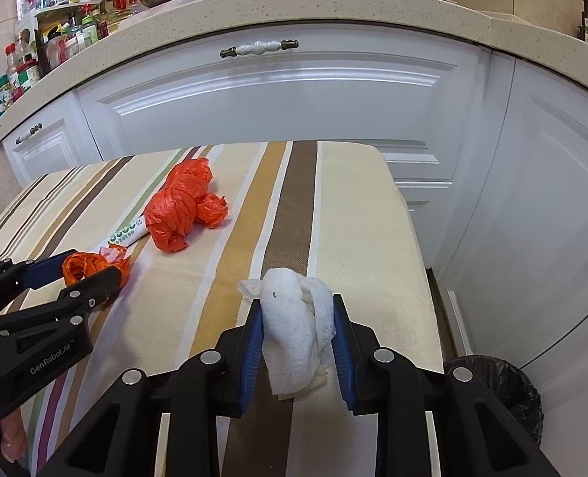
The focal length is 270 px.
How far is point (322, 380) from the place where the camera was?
0.119 m

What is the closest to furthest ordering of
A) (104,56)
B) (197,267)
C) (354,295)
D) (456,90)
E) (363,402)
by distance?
(363,402)
(354,295)
(197,267)
(104,56)
(456,90)

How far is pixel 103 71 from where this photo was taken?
31.8 centimetres

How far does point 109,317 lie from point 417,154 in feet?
1.782

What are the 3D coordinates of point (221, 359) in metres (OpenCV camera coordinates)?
(-0.022, 0.036, 0.072)

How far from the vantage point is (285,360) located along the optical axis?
9.7cm

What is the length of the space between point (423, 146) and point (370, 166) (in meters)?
0.282

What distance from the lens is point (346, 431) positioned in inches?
3.87

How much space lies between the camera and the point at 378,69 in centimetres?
35.5

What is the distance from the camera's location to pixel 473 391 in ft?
0.169

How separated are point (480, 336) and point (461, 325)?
3.40 inches

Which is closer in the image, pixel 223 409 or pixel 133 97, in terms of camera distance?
pixel 223 409

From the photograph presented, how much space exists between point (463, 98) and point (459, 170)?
0.168 m

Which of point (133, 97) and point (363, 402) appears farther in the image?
point (133, 97)

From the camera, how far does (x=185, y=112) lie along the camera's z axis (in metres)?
0.404

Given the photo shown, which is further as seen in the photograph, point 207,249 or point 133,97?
point 133,97

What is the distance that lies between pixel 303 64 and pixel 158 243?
1.146ft

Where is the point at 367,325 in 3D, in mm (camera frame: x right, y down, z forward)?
(41, 48, 139)

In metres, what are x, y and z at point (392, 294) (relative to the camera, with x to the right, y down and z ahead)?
(0.060, 0.034, 0.152)

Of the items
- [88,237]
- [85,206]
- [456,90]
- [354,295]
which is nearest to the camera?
[354,295]

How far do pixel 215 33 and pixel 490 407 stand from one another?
476mm

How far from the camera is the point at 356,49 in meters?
0.329

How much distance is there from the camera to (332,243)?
0.186 metres
